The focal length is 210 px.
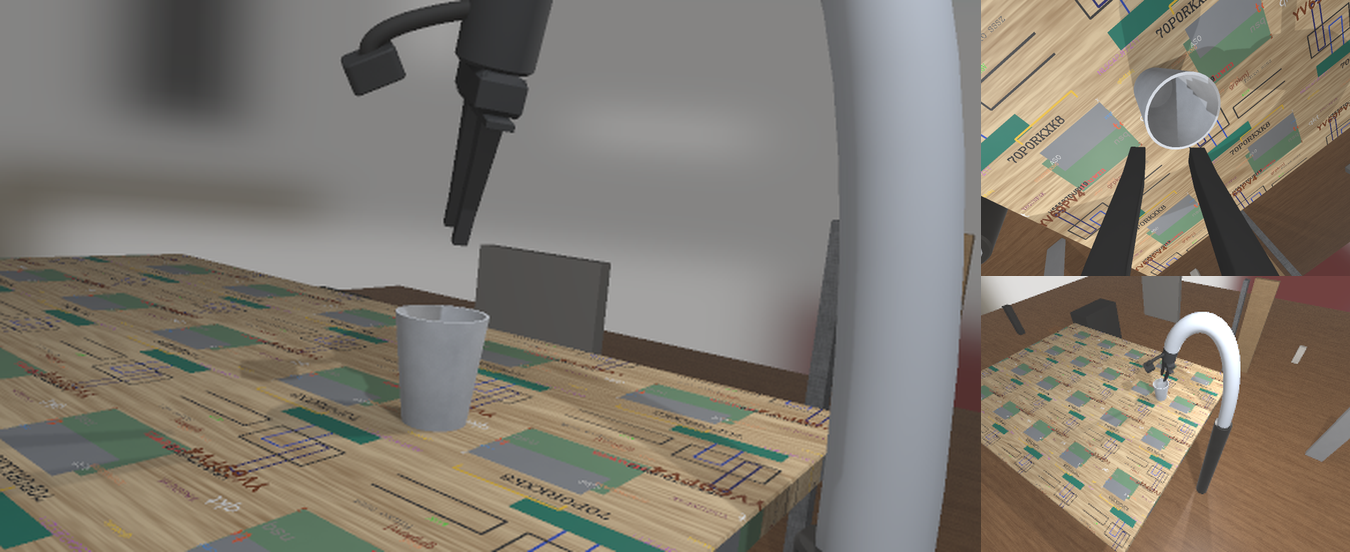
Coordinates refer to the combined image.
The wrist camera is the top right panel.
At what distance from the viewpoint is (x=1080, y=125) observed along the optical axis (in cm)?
29.2

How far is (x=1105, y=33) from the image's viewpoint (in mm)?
253

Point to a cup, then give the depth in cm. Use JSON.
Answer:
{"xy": [1177, 106], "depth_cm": 30.0}

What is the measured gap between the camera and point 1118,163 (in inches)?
13.56

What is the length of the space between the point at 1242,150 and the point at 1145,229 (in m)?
0.258

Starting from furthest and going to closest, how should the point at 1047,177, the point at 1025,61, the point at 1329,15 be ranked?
the point at 1329,15, the point at 1047,177, the point at 1025,61

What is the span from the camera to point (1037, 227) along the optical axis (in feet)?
4.348

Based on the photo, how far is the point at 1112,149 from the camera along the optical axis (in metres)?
0.328

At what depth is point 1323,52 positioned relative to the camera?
394 millimetres

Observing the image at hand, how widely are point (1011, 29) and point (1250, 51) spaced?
32.2cm

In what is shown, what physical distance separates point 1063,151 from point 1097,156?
2.01 inches

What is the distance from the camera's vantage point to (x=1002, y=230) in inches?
49.04

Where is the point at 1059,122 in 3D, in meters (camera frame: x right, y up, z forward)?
(-0.146, 0.021, 0.280)

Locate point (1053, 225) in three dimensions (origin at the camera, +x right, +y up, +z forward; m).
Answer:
(-0.196, -0.153, 0.354)

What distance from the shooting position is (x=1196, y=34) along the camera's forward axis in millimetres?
295

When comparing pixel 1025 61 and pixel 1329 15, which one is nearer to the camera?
pixel 1025 61

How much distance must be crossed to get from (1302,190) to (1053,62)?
8.679 feet

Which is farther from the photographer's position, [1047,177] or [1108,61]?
[1047,177]
